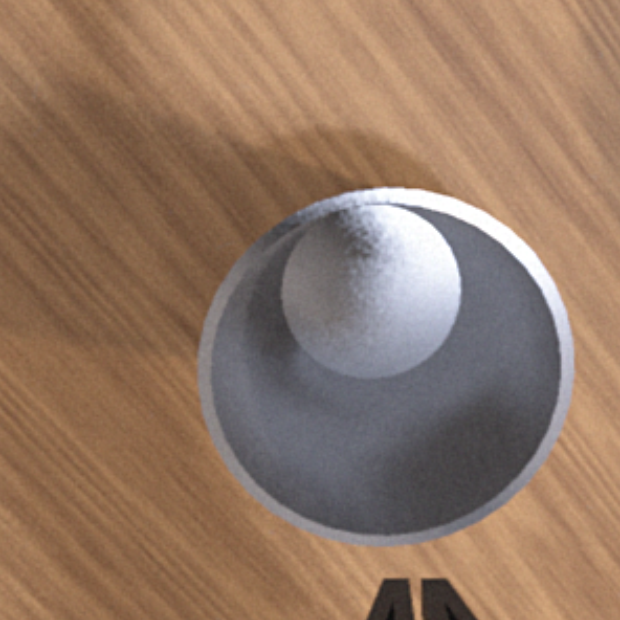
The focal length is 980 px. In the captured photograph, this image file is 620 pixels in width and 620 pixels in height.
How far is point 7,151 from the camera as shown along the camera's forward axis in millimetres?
300

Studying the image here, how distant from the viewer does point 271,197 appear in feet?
0.992

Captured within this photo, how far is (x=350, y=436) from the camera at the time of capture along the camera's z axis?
280 mm

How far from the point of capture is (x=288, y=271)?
304mm

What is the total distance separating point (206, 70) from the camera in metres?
0.293

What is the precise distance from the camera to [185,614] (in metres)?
0.341

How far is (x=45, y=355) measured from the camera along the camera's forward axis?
31.7cm
